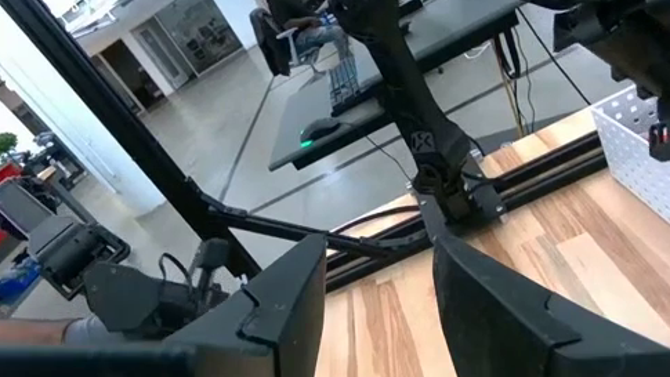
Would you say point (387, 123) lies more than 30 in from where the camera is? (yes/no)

yes

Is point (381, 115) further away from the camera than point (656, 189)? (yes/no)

yes

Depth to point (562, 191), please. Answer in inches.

27.0

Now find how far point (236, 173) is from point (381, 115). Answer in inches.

130.9

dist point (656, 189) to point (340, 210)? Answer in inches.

92.5

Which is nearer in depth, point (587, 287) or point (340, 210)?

point (587, 287)

